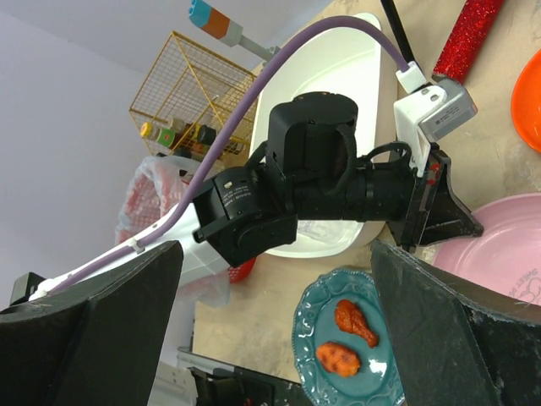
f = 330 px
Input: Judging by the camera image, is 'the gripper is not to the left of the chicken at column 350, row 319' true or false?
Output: false
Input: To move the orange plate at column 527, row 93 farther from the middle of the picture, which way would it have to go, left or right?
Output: right
